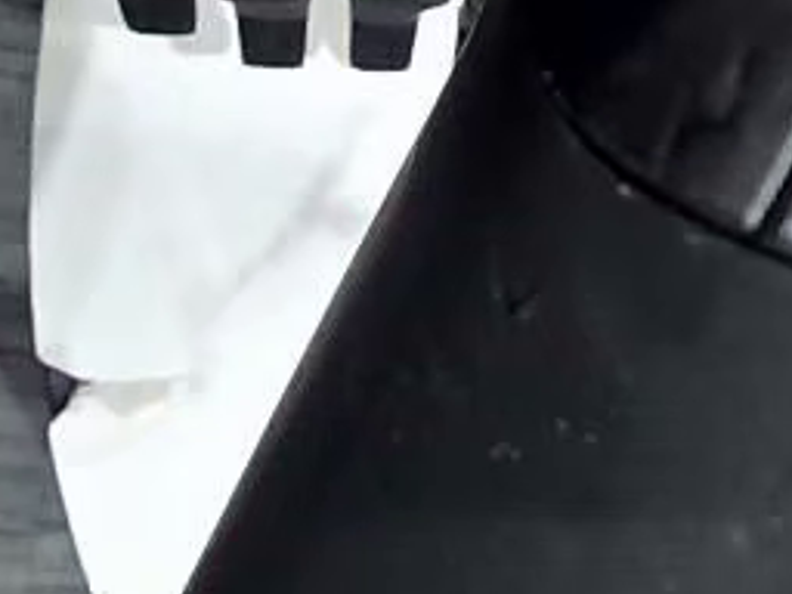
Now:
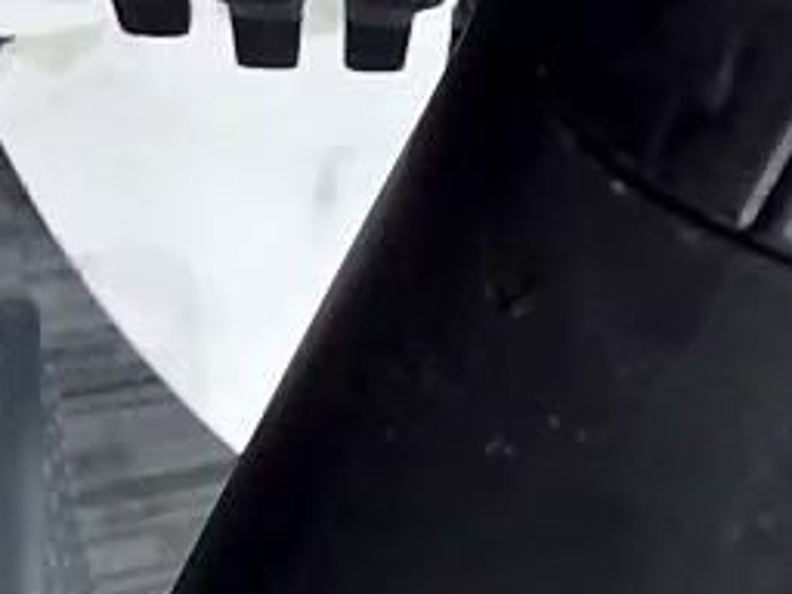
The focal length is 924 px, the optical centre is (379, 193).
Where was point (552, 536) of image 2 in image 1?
moved
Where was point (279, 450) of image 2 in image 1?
on the gripper
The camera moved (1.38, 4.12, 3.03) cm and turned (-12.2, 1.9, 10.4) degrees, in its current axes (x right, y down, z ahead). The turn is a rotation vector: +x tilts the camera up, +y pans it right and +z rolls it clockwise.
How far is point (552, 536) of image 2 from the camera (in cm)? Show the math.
Match in image 1: it moved, so can't triangulate
Depth: about 6.4 cm
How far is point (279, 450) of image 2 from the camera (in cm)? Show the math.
Match in image 1: it moves with the camera, so can't triangulate
Depth: about 7.0 cm
